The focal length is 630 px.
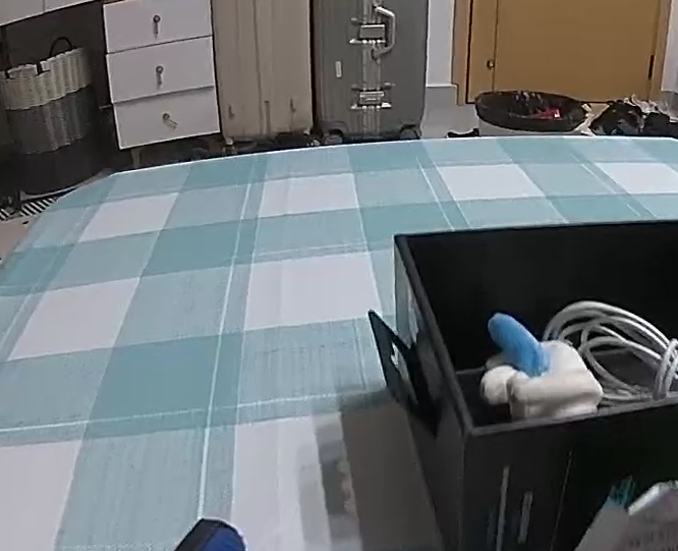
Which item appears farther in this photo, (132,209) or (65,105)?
(65,105)

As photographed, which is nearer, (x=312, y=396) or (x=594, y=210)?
(x=312, y=396)

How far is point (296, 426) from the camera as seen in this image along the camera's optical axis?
265 mm

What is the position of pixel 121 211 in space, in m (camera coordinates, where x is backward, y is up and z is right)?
(-0.505, 0.056, -0.185)

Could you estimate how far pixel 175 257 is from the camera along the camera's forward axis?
420 millimetres

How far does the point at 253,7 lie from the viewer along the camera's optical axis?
5.722 ft

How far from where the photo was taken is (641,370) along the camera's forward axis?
0.246 m

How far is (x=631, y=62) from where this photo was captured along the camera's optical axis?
7.720 feet

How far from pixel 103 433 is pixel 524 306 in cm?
20.1

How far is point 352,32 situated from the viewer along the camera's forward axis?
70.26 inches

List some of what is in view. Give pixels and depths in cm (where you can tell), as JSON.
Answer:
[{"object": "white-and-blue soft toy", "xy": [535, 379], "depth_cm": 22.5}, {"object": "table", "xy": [128, 318], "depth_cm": 35.5}, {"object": "white cable coil", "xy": [668, 353]}, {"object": "black box", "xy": [647, 481]}]

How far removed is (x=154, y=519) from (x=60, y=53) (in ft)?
7.121

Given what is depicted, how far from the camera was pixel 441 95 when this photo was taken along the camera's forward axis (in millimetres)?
2371

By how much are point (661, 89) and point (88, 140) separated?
228.9cm

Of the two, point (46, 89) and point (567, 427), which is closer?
point (567, 427)

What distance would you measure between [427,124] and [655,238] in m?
1.939

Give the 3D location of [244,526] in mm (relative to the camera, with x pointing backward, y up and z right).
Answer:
(-219, -90, -39)

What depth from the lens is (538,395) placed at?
21.8cm
